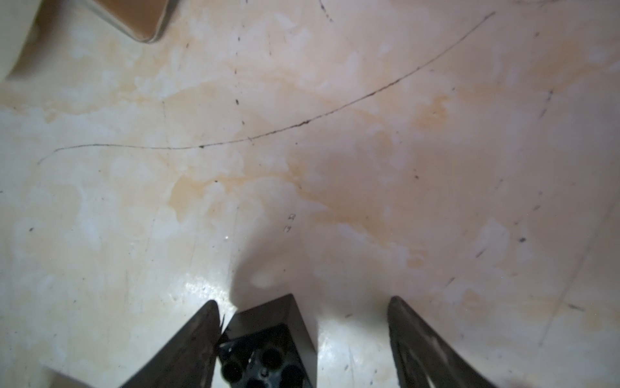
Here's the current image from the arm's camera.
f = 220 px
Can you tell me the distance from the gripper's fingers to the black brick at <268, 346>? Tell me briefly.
My estimate: 21 mm.
